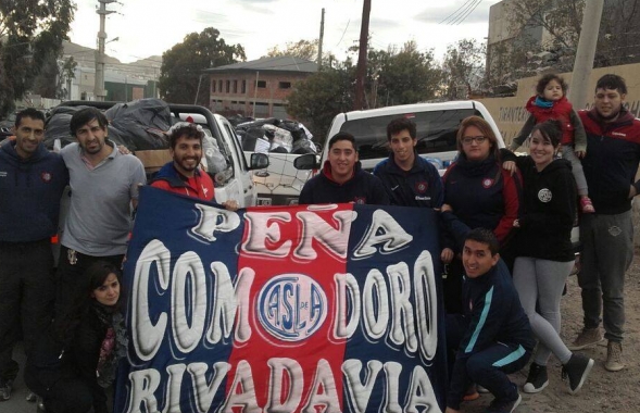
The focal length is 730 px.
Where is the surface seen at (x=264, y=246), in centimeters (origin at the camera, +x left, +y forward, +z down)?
(38, 499, 27)

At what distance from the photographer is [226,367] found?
15.0 feet

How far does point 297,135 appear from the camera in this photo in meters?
24.5

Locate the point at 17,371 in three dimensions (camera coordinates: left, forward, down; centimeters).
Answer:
(217, 536, 118)

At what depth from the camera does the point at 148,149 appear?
631 centimetres

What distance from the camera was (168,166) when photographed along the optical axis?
5145mm

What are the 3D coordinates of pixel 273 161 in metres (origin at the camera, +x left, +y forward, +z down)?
(0.88, 13.73, -0.85)

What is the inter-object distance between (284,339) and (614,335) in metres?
2.59

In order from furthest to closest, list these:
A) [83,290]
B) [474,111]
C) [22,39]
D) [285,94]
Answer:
[285,94], [22,39], [474,111], [83,290]

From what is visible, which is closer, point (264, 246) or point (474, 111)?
point (264, 246)

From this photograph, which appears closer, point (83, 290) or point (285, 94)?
point (83, 290)

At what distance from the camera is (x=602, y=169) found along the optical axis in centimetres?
537

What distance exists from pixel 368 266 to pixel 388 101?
3346cm

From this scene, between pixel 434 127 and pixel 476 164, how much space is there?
318cm

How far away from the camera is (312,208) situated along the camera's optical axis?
5.10m

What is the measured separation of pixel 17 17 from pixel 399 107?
43.9 metres

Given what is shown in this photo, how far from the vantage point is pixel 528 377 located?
17.2ft

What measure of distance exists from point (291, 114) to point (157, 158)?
33511 millimetres

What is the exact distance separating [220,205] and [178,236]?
0.36 metres

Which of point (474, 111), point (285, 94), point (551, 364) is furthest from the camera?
point (285, 94)

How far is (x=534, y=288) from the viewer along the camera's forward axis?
506cm

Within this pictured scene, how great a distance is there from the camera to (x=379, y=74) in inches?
1470
